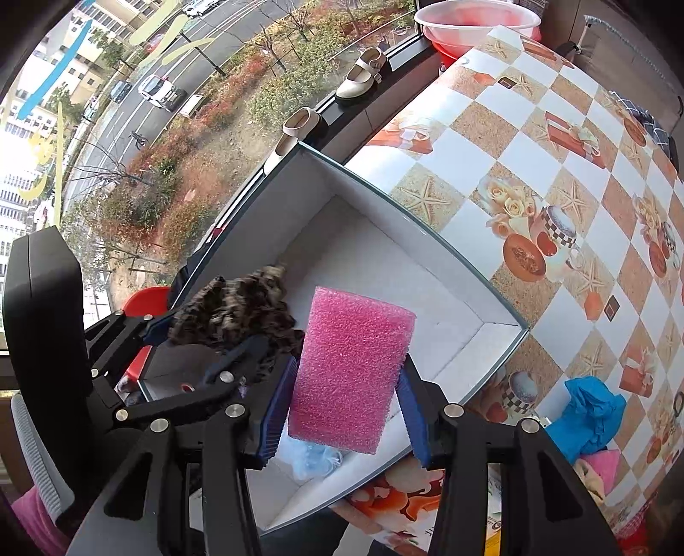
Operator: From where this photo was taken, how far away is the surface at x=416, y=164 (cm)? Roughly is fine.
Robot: 25 cm
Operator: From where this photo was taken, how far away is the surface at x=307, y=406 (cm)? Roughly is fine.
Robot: 10 cm
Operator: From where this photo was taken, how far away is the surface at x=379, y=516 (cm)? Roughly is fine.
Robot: 17 cm
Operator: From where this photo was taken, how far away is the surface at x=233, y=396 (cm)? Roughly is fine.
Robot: 12 cm
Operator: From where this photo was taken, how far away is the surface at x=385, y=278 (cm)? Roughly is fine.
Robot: 24 cm
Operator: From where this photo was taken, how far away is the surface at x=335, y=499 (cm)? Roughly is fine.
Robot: 14 cm
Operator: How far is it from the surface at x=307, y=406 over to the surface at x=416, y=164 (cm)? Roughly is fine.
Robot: 25 cm
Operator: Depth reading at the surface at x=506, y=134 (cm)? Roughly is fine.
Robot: 22 cm
